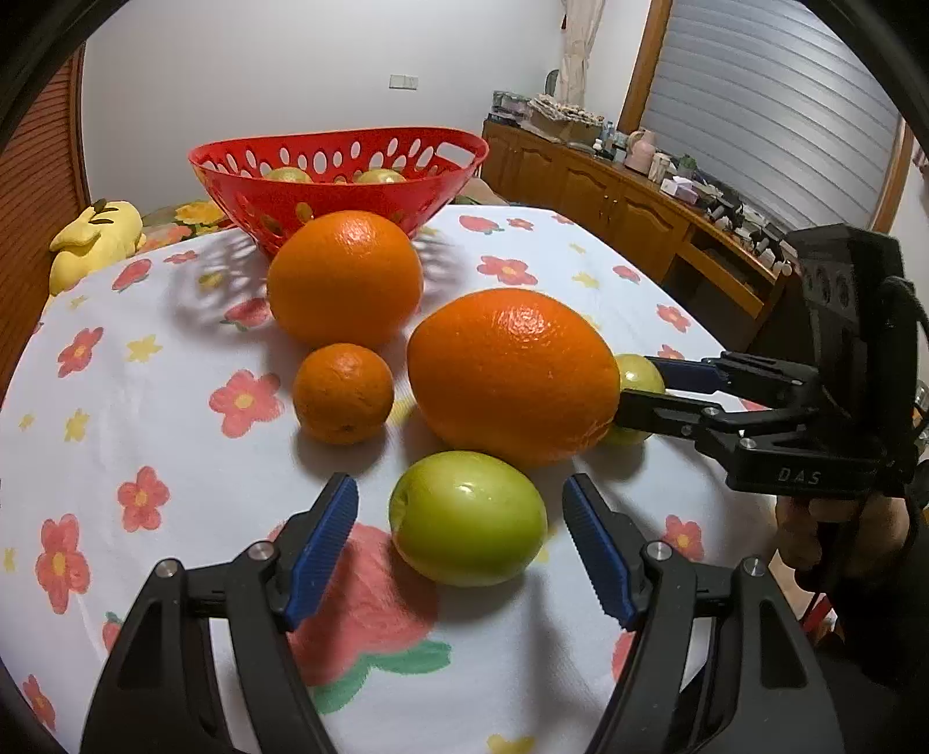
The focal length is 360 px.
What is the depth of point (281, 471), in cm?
14.4
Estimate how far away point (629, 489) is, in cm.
17.3
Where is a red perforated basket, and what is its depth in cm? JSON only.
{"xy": [269, 210], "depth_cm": 17.0}
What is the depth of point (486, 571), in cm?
10.2
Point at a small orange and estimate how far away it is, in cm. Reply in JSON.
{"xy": [343, 385], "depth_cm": 13.5}
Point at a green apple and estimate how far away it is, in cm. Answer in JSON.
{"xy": [469, 522], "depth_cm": 10.1}
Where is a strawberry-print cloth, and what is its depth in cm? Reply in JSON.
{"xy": [166, 443], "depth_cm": 13.4}
